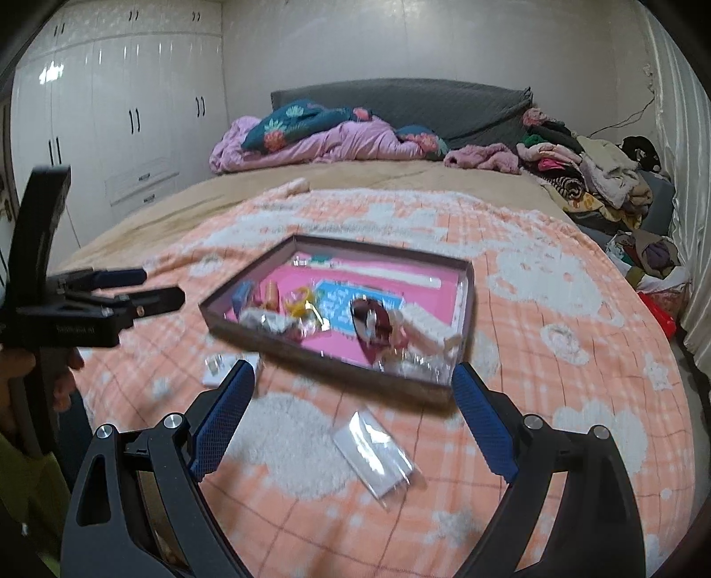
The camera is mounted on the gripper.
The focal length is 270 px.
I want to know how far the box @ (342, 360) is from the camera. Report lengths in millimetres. 232 millimetres
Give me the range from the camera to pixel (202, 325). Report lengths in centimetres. 33.1 centimetres
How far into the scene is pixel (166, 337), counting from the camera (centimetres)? 30.8 centimetres
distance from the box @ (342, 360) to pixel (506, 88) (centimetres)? 234.5 centimetres
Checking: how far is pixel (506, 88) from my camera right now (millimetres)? 1412 millimetres
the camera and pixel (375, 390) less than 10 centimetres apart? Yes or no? No
